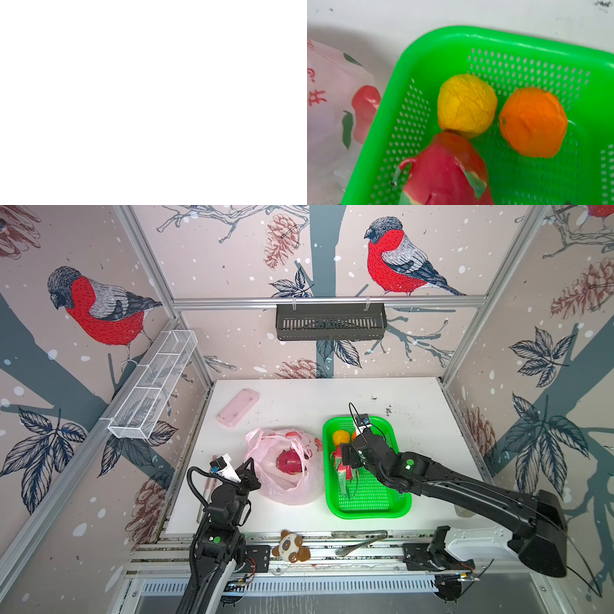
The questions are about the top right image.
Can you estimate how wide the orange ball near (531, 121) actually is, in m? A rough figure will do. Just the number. 0.07
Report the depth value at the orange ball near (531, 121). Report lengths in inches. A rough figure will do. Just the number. 10
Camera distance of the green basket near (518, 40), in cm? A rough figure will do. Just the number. 26
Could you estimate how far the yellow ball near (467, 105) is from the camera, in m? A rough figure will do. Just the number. 0.26
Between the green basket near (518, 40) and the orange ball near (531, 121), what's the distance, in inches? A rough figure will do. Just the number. 3
